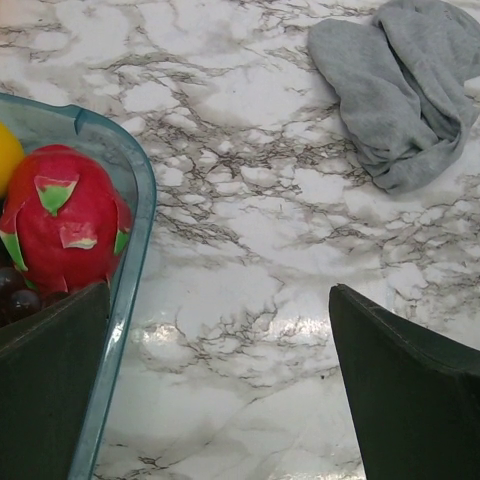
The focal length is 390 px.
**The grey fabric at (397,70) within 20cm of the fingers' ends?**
no

